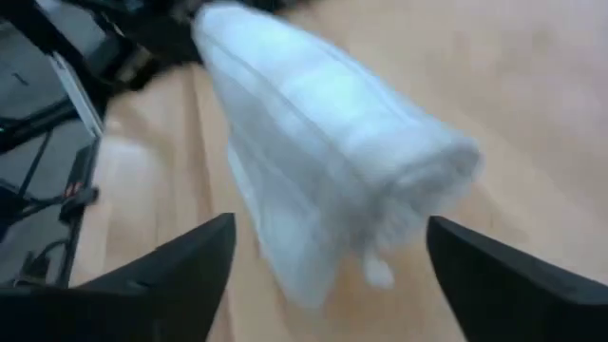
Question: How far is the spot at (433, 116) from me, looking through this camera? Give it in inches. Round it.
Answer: The camera is 12 inches from the spot at (433, 116).

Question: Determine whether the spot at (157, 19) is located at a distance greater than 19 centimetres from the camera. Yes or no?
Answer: yes

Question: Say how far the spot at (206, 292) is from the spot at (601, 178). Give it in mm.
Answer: Estimated: 290 millimetres.

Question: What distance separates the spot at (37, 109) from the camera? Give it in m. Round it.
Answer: Approximately 0.65 metres.

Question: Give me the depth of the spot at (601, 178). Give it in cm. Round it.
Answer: About 23 centimetres from the camera.

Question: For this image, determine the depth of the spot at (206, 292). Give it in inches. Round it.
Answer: The depth is 3 inches.

